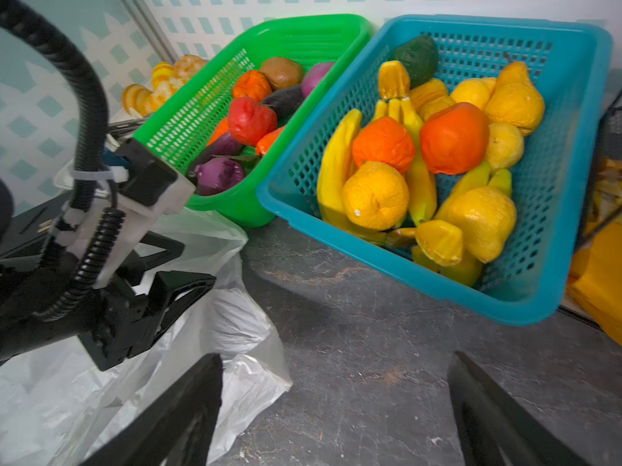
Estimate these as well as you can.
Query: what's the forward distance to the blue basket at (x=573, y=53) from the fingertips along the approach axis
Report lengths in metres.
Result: Something like 0.287 m.
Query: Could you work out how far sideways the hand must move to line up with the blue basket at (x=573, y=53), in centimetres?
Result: Approximately 28.1 cm right.
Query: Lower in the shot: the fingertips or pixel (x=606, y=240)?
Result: In the shot, the fingertips appear lower than pixel (x=606, y=240).
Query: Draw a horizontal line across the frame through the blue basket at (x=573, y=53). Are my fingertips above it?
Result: No.
